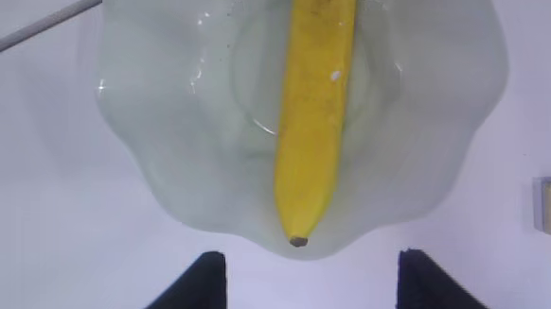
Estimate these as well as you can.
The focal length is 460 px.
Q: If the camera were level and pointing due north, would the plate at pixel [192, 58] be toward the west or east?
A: West
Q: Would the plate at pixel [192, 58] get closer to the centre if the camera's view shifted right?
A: No
